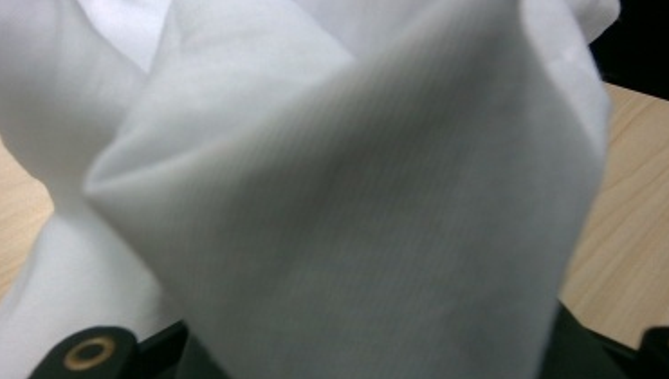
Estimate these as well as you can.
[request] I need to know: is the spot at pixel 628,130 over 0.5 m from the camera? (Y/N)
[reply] N
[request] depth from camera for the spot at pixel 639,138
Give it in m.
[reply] 0.246
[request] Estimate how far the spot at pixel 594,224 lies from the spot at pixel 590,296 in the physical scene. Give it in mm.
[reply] 45
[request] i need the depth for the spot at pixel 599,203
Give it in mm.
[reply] 211
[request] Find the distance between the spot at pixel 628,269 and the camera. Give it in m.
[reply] 0.181
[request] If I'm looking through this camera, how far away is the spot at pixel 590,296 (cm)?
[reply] 17.3
